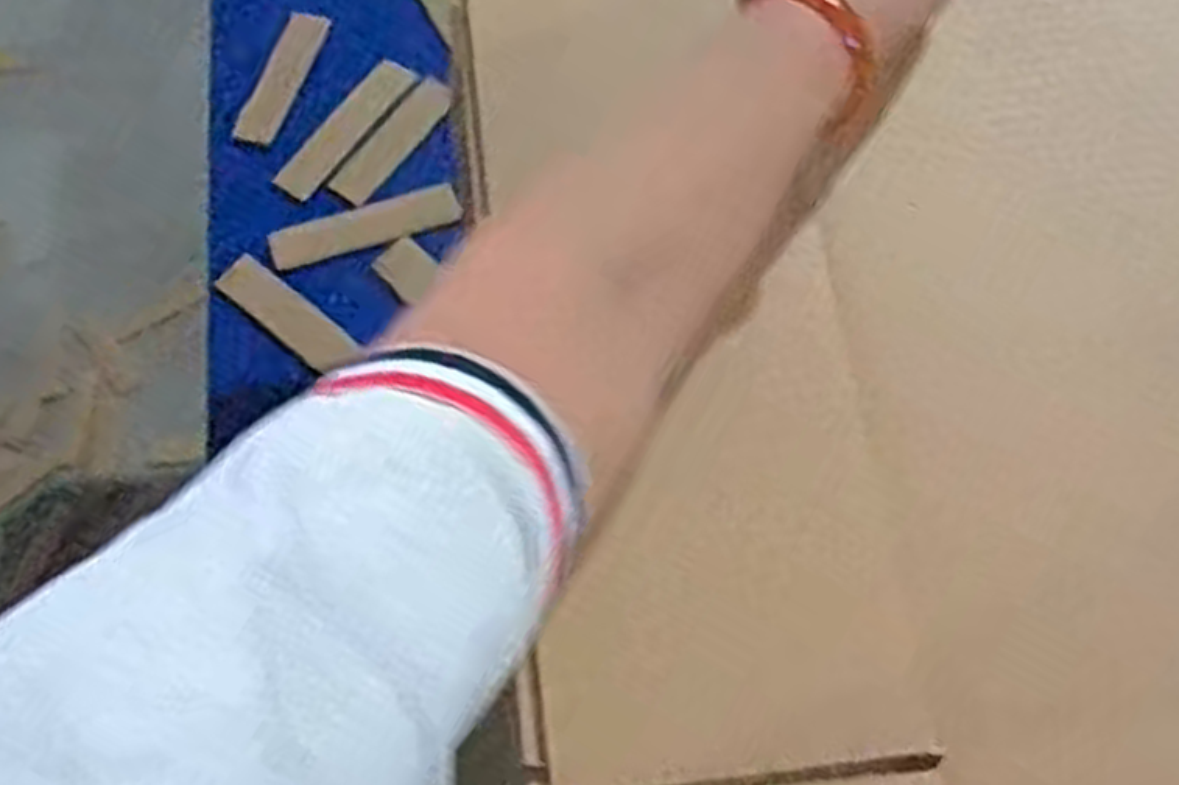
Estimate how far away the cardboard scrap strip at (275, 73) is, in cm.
111.2
